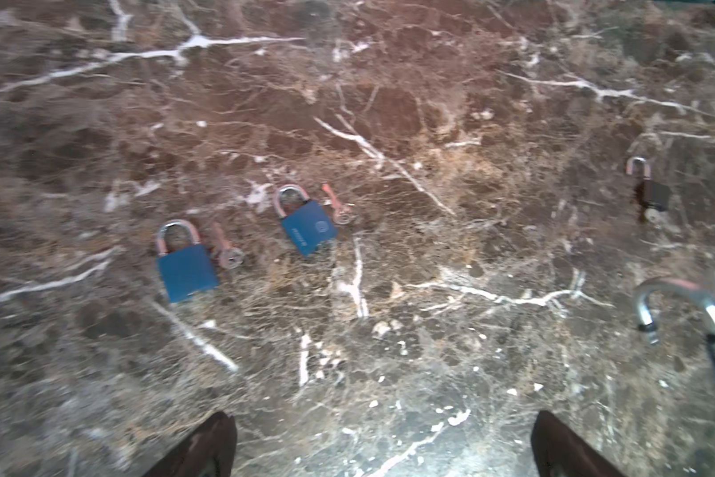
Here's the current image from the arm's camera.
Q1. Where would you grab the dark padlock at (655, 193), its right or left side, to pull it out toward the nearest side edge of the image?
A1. right

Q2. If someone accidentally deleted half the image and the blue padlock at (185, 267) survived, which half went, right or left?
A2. right

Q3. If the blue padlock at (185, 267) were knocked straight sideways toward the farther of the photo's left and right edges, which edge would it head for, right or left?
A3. right

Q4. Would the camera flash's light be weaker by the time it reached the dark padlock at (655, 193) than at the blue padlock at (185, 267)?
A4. yes

